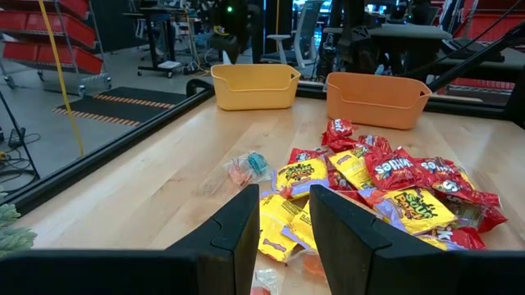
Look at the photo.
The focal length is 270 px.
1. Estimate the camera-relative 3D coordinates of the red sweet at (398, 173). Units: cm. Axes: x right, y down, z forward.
[15.7, 2.7, 31.1]
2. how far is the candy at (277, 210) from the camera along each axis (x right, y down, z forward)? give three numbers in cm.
[1.4, 6.7, 29.8]
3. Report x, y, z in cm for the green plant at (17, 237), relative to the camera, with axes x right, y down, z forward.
[-16.1, 5.7, 17.2]
